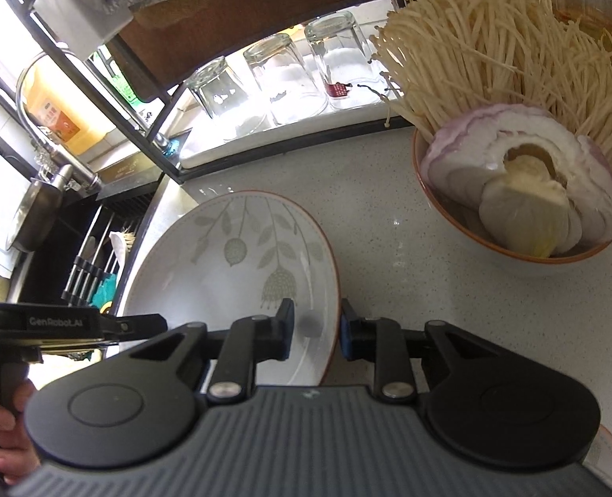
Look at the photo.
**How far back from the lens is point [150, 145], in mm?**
285

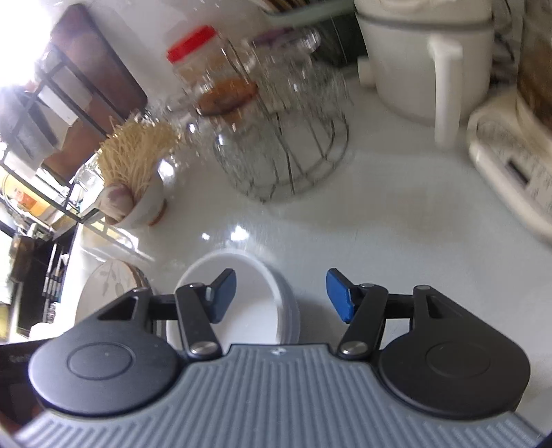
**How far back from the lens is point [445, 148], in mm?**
239

